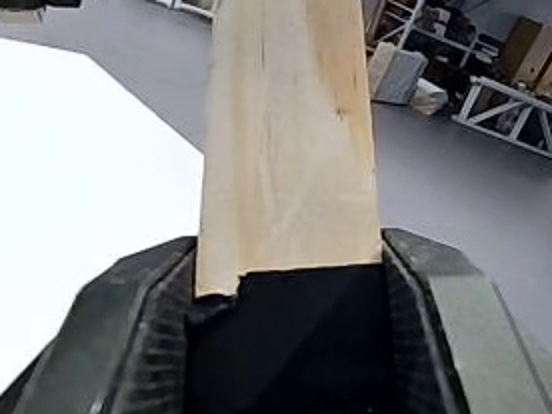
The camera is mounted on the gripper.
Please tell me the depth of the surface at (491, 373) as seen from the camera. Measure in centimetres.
6.0 centimetres
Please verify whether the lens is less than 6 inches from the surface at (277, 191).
Yes
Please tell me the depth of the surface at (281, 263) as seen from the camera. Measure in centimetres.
8.9 centimetres
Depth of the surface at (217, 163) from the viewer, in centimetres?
9.9 centimetres
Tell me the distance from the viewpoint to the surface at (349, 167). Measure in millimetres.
97 millimetres
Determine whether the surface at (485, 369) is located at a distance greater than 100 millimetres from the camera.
No
